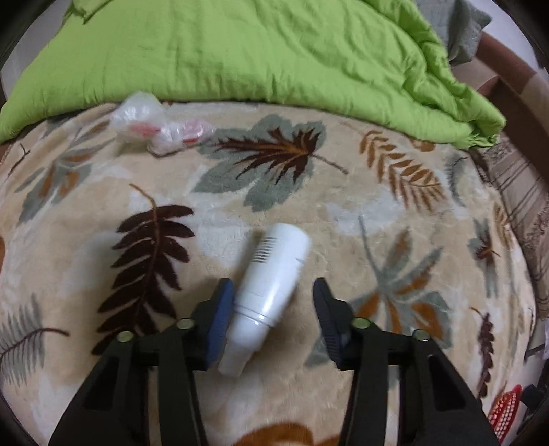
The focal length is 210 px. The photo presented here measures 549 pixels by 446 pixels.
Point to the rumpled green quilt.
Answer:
[240,51]

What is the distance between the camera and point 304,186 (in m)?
0.186

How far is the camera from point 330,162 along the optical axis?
21.0cm

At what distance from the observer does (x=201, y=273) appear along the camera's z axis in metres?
0.133

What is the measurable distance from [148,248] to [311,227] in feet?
0.410

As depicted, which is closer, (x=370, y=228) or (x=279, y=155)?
(x=370, y=228)

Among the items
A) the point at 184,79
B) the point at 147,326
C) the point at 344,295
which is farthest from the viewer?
the point at 184,79

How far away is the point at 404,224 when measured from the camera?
0.622ft

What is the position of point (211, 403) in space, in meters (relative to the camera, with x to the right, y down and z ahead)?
(-0.038, 0.108, 0.092)

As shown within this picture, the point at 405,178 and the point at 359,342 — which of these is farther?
the point at 405,178

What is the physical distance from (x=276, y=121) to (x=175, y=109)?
0.132 m

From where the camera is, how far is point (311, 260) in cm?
15.2

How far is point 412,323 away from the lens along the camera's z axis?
0.140 meters

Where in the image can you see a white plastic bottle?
(266,295)

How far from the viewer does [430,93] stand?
0.305 metres

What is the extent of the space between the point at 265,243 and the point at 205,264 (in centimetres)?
5.1

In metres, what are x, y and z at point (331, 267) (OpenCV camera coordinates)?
(0.044, 0.029, 0.153)

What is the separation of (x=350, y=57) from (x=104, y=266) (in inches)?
17.20

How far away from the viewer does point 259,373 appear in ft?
0.358
